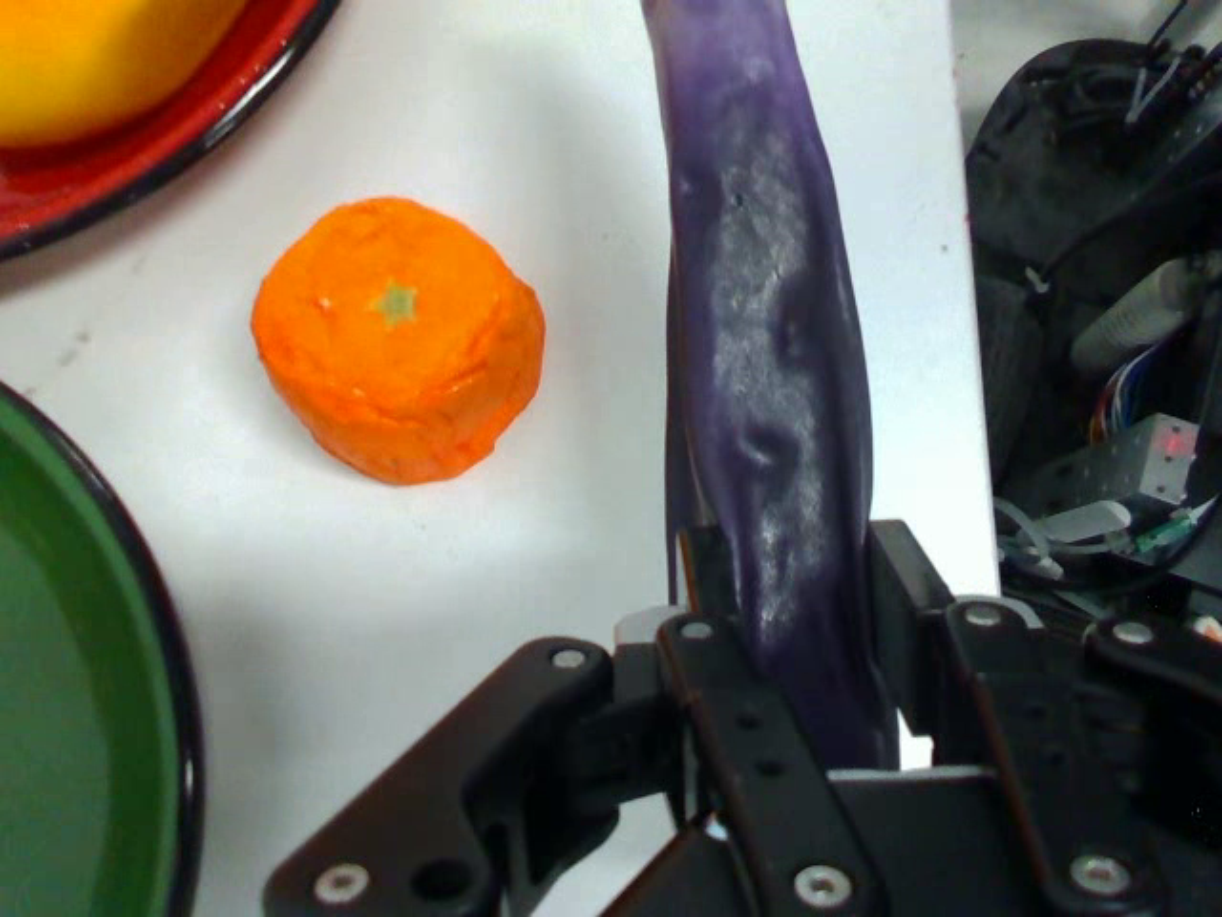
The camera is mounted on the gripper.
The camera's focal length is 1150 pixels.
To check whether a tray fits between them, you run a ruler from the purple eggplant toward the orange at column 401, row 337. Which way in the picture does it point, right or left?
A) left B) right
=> A) left
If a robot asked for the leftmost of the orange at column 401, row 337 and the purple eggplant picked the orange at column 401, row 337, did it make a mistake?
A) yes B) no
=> B) no
